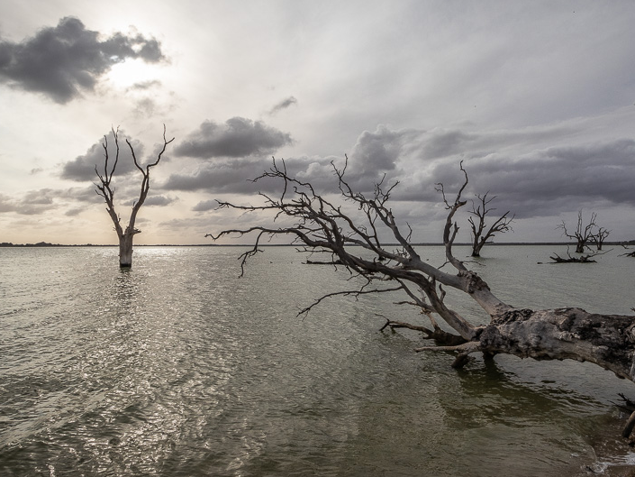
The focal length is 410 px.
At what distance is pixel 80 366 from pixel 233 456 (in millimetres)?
5941

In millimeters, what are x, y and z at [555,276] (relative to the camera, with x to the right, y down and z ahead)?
(19648, 3166, 31970)

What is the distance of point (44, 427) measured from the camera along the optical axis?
21.9 ft

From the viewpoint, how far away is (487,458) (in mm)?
5335

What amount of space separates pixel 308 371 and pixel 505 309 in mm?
4694

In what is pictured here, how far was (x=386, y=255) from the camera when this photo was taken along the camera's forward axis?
1051 centimetres

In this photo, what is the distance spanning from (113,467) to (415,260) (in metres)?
7.62

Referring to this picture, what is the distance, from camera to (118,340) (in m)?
12.6

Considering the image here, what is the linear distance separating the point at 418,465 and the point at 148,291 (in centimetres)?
2195

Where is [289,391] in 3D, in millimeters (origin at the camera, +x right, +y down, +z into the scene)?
(-518, 3073, 8248)

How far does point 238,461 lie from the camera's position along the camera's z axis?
5.59 meters

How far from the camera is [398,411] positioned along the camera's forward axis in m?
7.14

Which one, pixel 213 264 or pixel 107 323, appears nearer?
pixel 107 323

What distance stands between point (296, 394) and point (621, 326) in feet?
20.1

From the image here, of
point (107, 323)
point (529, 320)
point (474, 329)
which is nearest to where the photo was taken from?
point (529, 320)

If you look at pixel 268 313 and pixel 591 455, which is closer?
pixel 591 455

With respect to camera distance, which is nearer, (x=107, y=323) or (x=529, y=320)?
(x=529, y=320)

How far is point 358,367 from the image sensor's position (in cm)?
983

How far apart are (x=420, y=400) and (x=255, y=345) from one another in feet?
18.7

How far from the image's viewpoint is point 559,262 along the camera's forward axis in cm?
4896

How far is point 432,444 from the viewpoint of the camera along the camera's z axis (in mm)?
5830

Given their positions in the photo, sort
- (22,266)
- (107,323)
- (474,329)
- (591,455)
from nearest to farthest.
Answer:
(591,455) < (474,329) < (107,323) < (22,266)

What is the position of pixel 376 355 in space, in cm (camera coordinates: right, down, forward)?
(162, 317, 1089)
